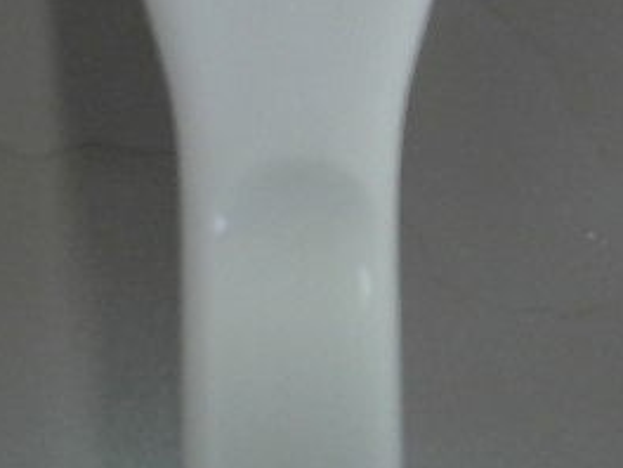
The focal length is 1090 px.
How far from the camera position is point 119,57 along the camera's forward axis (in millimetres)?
205

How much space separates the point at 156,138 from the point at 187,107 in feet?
0.233

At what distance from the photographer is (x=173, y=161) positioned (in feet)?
0.702

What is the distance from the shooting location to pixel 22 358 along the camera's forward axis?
22.2 cm

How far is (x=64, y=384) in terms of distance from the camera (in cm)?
22.5

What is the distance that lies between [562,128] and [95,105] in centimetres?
9.3

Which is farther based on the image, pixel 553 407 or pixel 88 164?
pixel 553 407

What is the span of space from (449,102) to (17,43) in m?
0.086

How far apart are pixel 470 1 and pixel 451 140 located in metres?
0.028

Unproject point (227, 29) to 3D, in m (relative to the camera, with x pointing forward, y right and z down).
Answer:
(0.139, -0.011, -0.026)

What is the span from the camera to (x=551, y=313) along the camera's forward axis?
0.782 feet

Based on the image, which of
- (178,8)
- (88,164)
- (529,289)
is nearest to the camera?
(178,8)

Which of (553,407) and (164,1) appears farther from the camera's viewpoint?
(553,407)

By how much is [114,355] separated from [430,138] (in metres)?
0.078

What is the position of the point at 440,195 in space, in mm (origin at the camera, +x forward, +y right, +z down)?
(226, 26, -8)

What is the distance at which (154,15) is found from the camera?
0.140 meters

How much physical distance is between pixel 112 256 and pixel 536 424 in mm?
98

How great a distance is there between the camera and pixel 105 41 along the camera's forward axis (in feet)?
0.669

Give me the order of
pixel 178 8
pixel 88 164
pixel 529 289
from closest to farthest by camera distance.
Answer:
pixel 178 8, pixel 88 164, pixel 529 289

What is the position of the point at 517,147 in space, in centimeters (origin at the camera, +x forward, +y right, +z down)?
(22.5, 4.1, -1.8)

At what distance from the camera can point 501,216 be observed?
229mm

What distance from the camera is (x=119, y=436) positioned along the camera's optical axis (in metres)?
0.231
